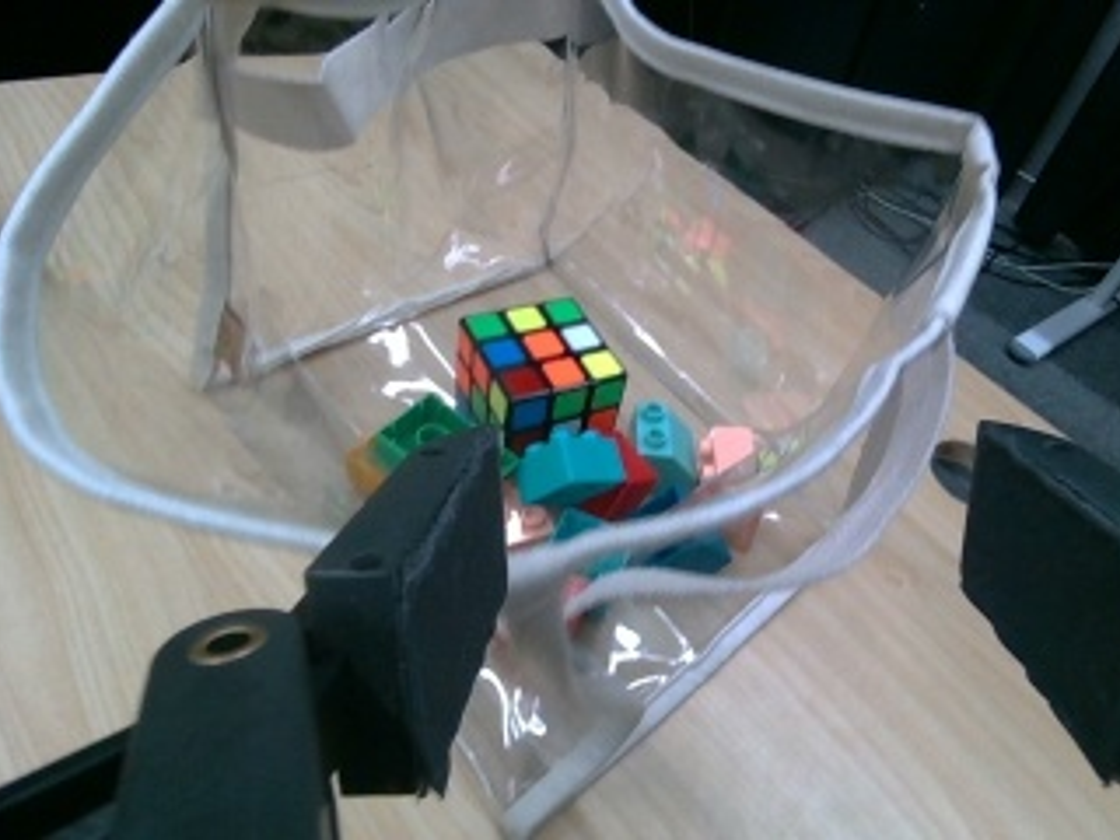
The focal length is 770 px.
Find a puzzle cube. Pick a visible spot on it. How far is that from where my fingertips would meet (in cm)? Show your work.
Where the fingertips would meet: pixel (731, 464), depth ≈ 11.2 cm
Puzzle cube: pixel (540, 376), depth ≈ 31.7 cm
Ahead = object depth - fingertip depth = 31.7 - 11.2 = 20.5 cm
Right of the fingertips ≈ -6.3 cm
Down from the fingertips ≈ -2.5 cm
Straight-line distance = sqrt(ahead^2 + right^2 + down^2) = sqrt(20.5^2 + (-6.3)^2 + (-2.5)^2) = 21.6 cm
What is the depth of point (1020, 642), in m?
0.088
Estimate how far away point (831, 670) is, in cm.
32.0
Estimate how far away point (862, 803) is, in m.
0.286
